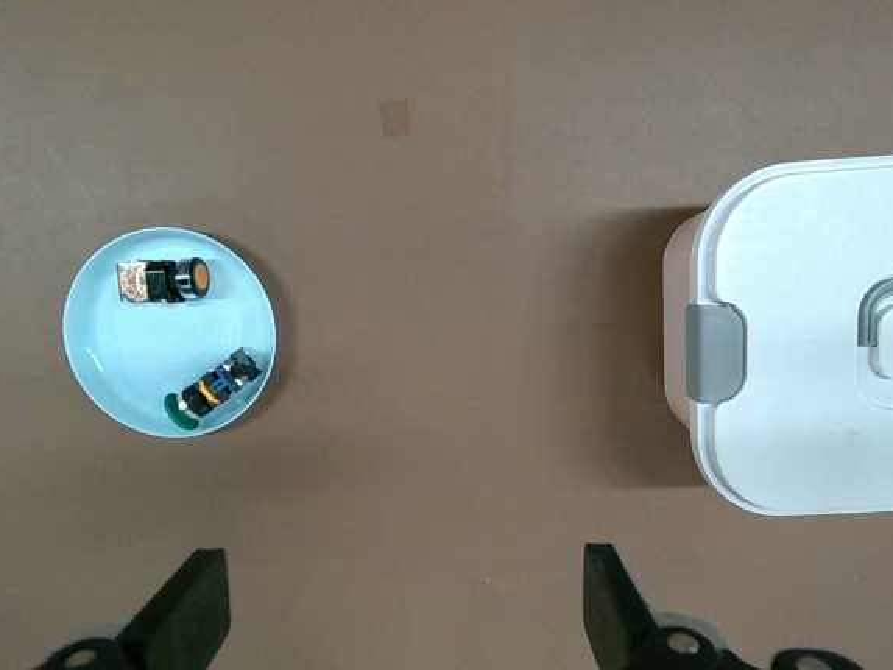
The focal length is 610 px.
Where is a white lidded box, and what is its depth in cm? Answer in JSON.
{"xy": [815, 354], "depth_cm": 39.0}
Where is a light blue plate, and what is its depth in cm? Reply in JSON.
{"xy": [112, 357], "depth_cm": 54.1}
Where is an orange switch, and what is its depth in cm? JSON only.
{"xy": [170, 281], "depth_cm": 50.8}
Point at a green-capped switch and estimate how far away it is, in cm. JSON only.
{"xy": [212, 388], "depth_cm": 51.0}
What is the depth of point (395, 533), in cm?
57.0
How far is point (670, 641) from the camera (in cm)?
10.5
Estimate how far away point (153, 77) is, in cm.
51.4
